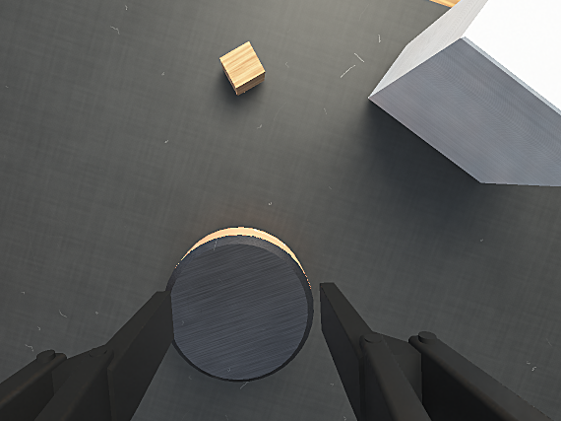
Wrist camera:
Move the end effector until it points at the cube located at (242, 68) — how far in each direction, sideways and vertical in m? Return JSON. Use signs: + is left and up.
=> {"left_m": 0.004, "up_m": 0.121}
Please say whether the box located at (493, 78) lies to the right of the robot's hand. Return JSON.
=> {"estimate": true}
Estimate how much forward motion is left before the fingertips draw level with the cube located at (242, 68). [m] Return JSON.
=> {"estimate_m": 0.048}
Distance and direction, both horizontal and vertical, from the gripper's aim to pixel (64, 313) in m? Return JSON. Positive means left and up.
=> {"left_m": 0.122, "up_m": -0.029}
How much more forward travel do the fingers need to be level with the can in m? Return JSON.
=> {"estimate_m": 0.031}
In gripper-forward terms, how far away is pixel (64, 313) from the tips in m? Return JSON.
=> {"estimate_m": 0.064}
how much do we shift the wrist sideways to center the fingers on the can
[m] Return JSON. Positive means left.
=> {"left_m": 0.004}
